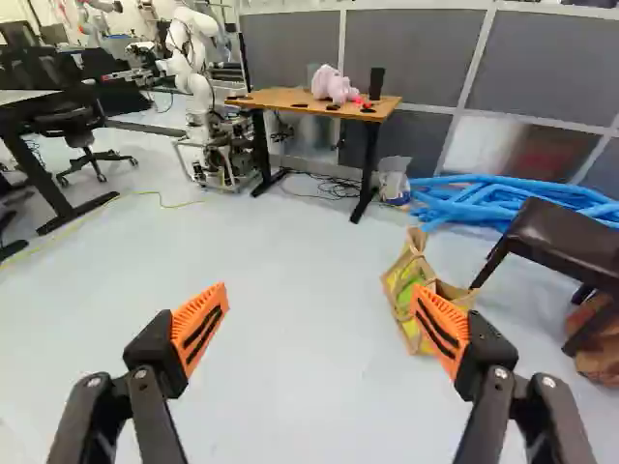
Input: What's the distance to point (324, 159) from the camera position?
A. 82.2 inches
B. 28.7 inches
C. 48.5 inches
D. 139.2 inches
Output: A. 82.2 inches
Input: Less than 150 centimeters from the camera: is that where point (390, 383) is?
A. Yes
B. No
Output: A. Yes
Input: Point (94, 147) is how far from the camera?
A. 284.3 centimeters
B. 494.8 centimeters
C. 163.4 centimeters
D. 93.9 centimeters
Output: A. 284.3 centimeters
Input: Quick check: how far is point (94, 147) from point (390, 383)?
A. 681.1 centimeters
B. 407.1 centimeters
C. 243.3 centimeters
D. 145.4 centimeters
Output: B. 407.1 centimeters
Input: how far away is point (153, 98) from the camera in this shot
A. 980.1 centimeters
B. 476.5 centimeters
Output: B. 476.5 centimeters
